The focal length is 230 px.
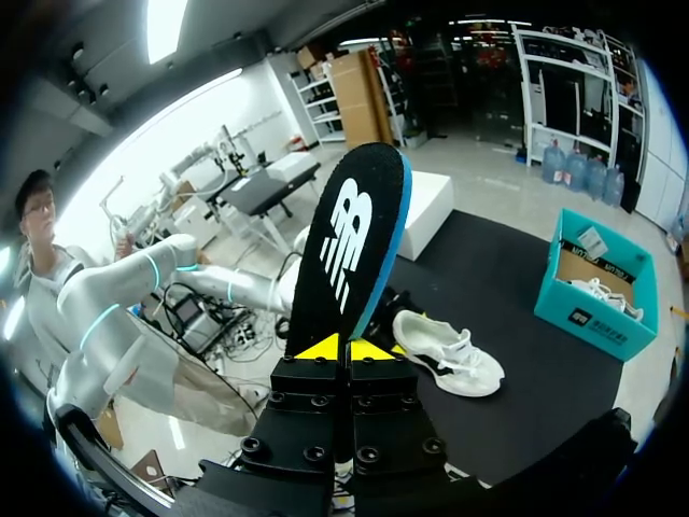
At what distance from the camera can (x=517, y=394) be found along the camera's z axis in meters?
0.324

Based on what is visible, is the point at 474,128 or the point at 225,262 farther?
the point at 474,128

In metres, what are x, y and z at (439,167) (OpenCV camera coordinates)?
(1.192, -1.108, 2.597)

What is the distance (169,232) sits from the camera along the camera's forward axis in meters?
3.364

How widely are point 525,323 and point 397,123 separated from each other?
355.3 centimetres

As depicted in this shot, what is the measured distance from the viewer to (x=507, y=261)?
569 mm

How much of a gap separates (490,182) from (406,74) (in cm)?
218.9

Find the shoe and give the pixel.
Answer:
(448,350)

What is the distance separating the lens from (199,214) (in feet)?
10.368

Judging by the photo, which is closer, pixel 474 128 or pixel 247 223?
pixel 247 223

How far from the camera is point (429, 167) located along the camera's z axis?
2662 millimetres

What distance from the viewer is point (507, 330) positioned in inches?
17.31

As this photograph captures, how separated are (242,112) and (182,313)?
4089 millimetres

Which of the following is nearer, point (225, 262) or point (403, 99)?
point (225, 262)

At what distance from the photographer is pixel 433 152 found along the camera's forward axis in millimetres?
2954

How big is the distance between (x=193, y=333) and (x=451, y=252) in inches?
78.23

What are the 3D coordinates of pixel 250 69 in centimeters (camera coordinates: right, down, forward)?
(-203.4, -391.0, 331.8)

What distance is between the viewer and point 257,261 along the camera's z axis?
2.478 metres

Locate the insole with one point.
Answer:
(351, 242)
